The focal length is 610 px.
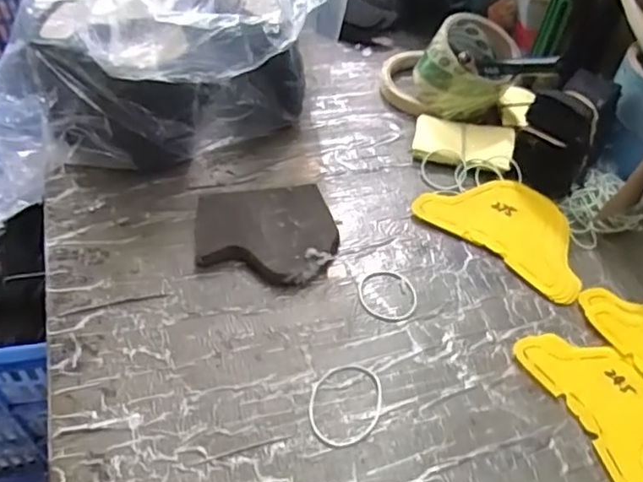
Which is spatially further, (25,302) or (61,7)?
(25,302)

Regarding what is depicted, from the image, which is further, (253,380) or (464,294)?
(464,294)

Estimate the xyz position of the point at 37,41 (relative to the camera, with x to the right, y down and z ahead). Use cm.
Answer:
(-21.4, -15.1, 48.1)

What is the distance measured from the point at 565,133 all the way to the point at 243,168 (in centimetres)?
28.0

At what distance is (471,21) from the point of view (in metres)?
0.590

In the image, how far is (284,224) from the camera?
49.1cm

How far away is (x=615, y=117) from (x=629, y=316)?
7.31 inches

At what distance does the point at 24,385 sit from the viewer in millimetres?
679

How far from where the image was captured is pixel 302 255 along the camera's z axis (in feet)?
1.534

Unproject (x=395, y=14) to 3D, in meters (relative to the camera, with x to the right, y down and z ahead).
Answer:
(0.084, -0.253, 0.679)

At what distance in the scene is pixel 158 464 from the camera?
1.234ft

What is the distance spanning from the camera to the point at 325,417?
0.403 meters

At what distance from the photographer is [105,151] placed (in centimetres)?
52.6

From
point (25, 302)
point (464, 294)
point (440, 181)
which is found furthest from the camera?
point (25, 302)

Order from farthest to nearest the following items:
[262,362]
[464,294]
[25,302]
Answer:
[25,302]
[464,294]
[262,362]

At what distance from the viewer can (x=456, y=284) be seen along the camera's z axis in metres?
0.479

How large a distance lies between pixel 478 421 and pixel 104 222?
32.3 cm

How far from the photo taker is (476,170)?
55.3cm

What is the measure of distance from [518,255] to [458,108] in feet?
0.546

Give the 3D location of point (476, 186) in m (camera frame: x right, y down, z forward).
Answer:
(0.142, -0.050, 0.552)

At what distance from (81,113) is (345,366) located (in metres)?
0.276

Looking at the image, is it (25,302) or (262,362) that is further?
(25,302)

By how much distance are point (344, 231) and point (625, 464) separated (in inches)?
10.44
